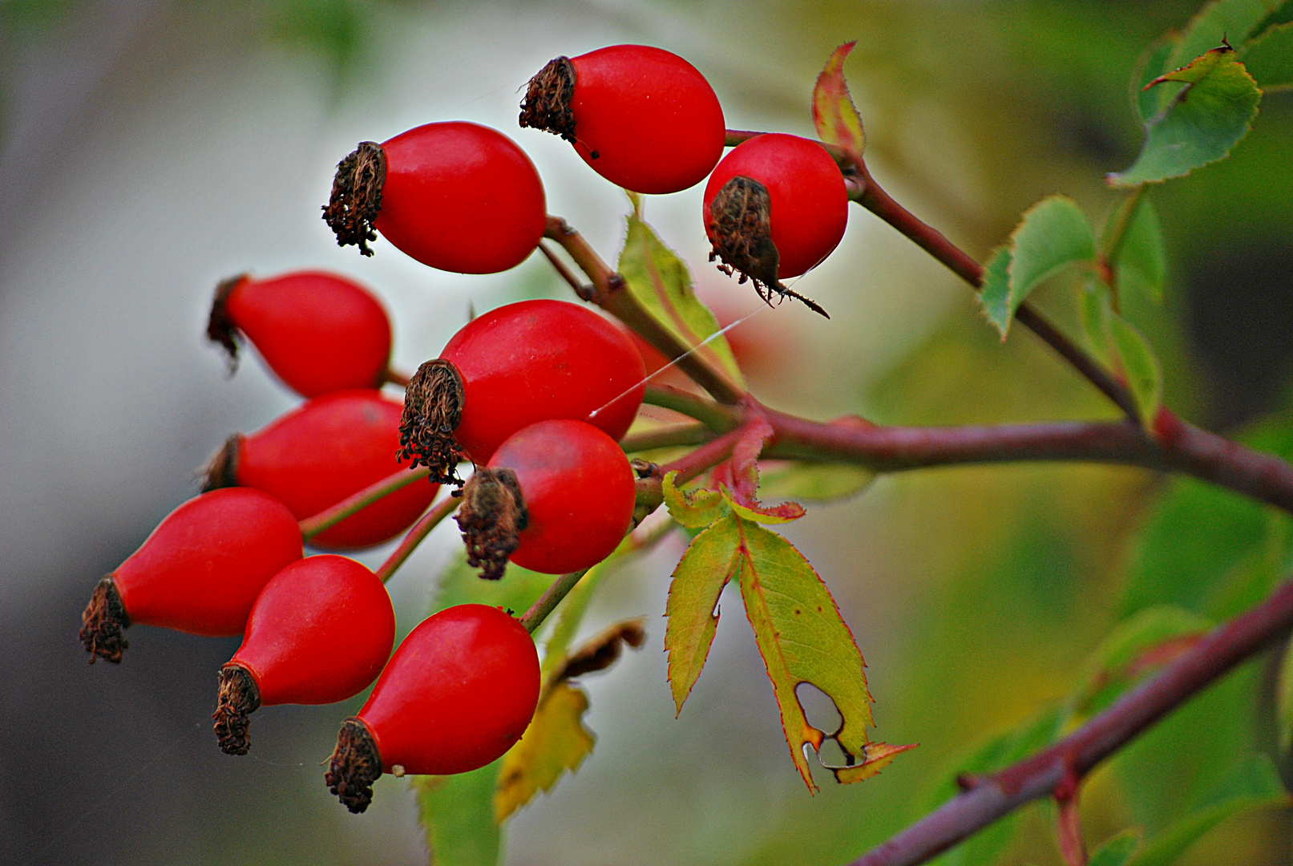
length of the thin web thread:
0.02 m
